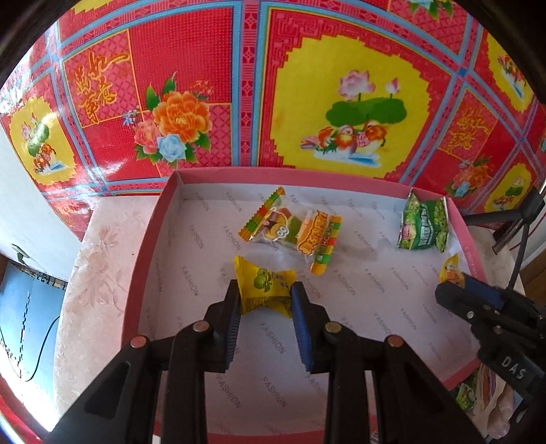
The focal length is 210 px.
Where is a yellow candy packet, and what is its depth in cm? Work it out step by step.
Pixel: (264, 287)
Opposite edges: (238, 285), (290, 288)
Span in pixels = √((290 - 238)² + (288 - 285)²) = 52 px
Actual span ≈ 2.9 cm
Depth = focal length × actual span / span in pixels = 210 × 2.9 / 52 = 11.7 cm
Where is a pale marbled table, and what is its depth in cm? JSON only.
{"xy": [96, 273], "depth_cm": 12.3}
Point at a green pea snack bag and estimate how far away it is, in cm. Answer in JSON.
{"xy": [423, 225], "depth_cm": 14.1}
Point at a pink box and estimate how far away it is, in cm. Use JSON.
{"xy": [150, 245], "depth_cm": 11.6}
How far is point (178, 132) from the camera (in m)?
0.126
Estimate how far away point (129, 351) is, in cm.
5.8
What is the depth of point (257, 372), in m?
0.101
